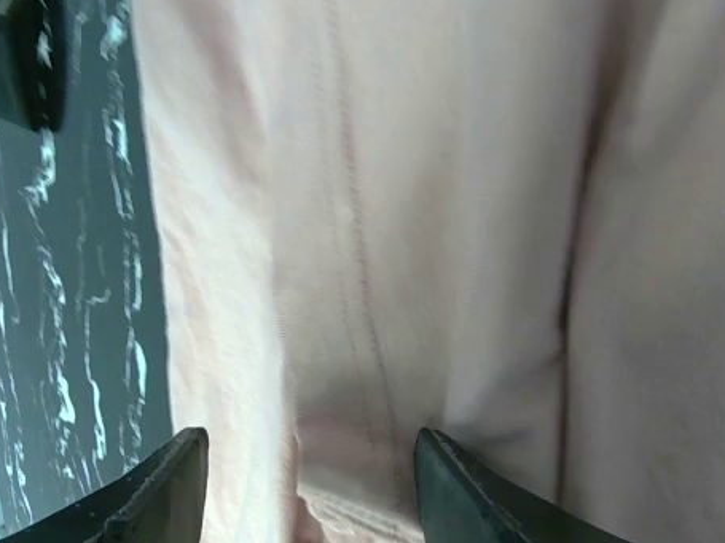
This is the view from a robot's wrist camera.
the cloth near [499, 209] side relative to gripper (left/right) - right
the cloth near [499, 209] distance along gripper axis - 11 millimetres
